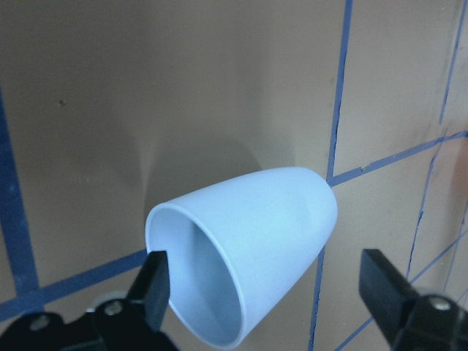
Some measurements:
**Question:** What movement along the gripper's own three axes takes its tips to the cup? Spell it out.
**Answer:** left by eleven millimetres, up by eleven millimetres, back by three millimetres

